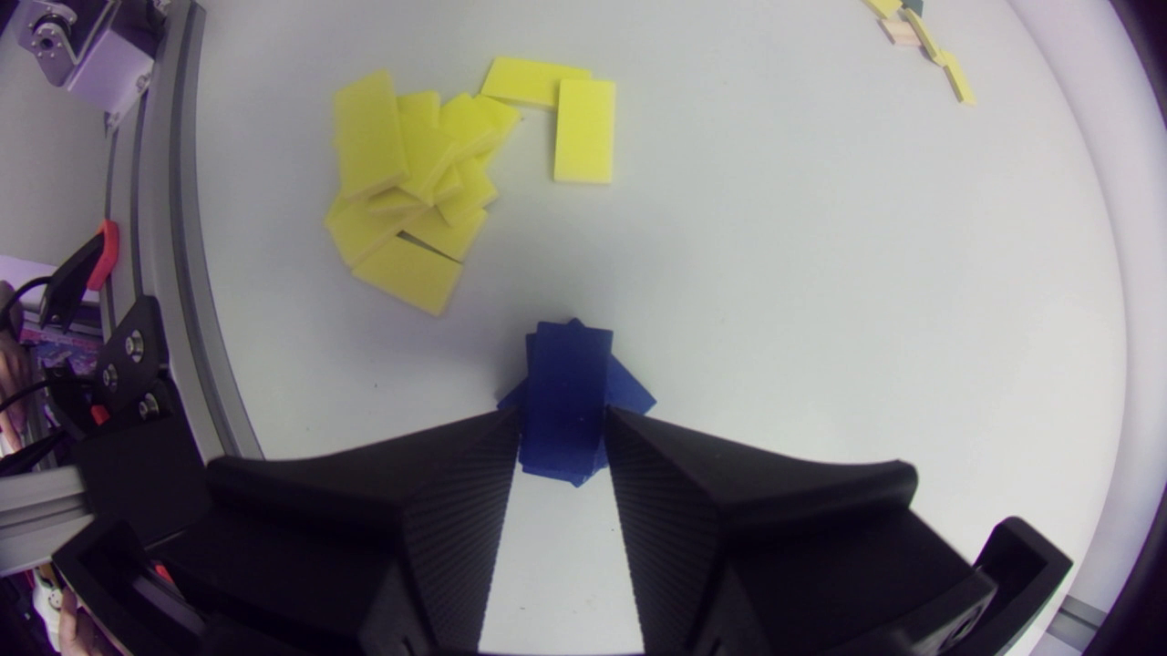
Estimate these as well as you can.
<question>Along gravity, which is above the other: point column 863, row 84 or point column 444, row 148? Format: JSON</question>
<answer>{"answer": "point column 444, row 148"}</answer>
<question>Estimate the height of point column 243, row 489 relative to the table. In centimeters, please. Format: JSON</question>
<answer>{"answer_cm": 10.2}</answer>
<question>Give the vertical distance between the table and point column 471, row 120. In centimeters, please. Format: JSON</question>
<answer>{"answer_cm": 2.5}</answer>
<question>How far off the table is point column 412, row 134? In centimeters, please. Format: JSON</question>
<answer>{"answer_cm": 3.9}</answer>
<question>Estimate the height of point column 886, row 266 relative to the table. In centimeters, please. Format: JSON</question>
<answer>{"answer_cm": 0.0}</answer>
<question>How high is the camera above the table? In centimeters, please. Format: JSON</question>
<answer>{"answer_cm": 14.9}</answer>
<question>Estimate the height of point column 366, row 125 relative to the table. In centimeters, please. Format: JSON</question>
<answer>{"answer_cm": 4.5}</answer>
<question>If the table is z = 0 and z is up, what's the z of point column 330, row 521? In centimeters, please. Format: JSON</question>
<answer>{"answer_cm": 10.3}</answer>
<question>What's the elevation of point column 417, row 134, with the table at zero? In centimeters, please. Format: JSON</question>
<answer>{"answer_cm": 3.9}</answer>
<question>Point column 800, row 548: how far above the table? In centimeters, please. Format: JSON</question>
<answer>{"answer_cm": 10.0}</answer>
